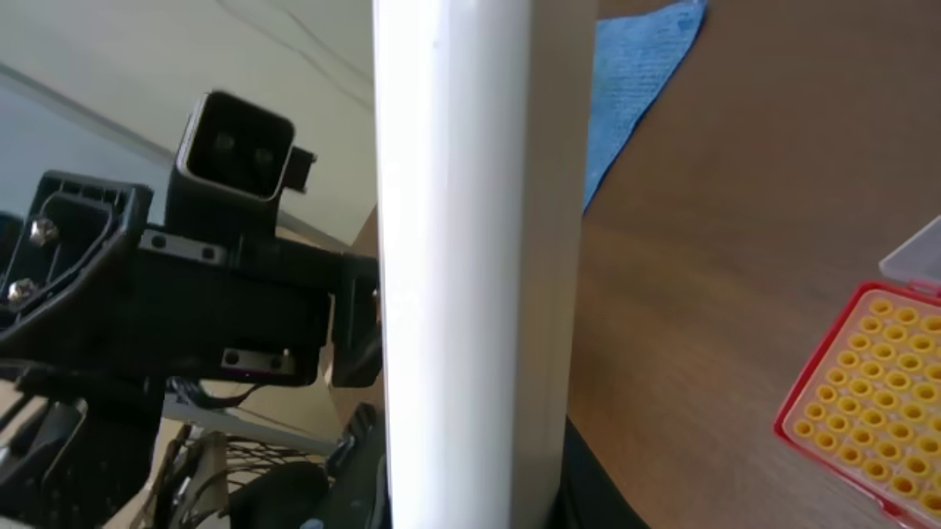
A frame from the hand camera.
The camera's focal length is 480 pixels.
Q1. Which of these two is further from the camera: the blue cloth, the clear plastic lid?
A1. The blue cloth, it's more distant.

